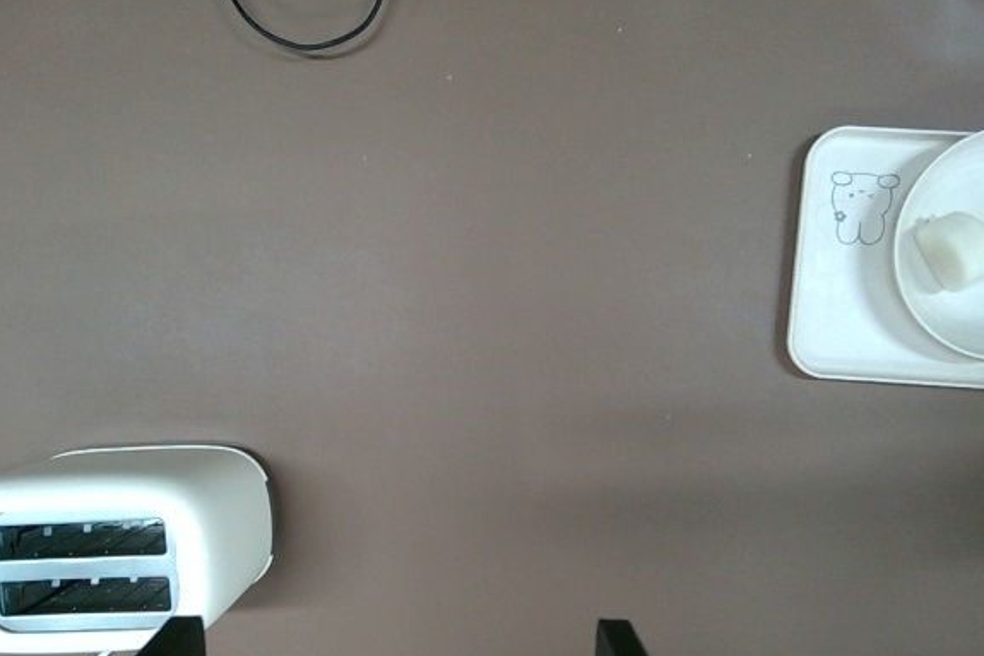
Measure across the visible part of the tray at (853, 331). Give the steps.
True size ~ 22.3 cm
Opposite edges: (884, 381), (898, 130)
Apparent size = sqrt((898 - 884)**2 + (381 - 130)**2) = 251 px
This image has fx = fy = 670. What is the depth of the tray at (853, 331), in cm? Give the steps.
Depth = focal length * true size / apparent size = 670 * 22.3 / 251 = 59.5 cm
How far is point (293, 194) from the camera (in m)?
0.604
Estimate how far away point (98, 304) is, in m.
0.617
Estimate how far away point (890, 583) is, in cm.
61.9
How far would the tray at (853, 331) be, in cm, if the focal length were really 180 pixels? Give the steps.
Depth = focal length * true size / apparent size = 180 * 22.3 / 251 = 16.0 cm
